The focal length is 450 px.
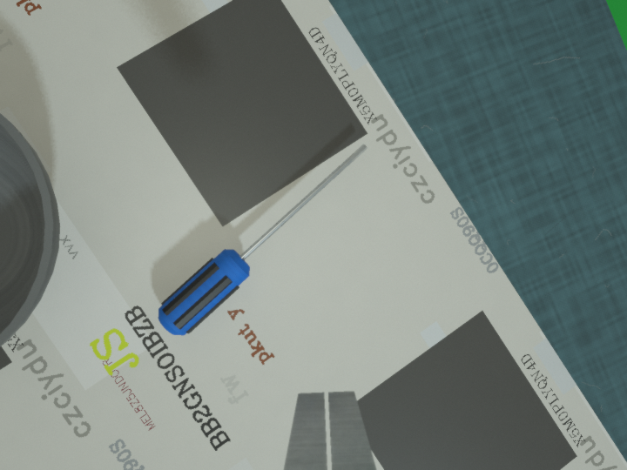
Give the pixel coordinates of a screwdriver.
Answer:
(224, 274)

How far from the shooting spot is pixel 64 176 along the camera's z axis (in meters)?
0.212

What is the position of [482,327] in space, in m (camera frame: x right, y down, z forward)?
(0.088, 0.048, 0.232)

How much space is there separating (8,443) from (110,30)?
0.201 metres

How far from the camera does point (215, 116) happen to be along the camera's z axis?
0.221 meters

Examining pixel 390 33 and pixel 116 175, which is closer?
pixel 116 175

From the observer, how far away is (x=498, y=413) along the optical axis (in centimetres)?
23.2

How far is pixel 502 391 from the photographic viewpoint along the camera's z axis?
232 millimetres

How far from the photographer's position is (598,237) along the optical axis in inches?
9.61

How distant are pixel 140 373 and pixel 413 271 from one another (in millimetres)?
143

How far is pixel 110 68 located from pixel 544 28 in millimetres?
230

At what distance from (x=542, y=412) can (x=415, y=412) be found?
0.069m

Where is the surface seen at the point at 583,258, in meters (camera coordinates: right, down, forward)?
(0.147, 0.013, 0.243)

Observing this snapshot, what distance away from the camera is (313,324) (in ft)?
0.731

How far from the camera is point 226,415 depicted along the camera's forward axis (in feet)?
0.710

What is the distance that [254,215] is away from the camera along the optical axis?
22.2 centimetres
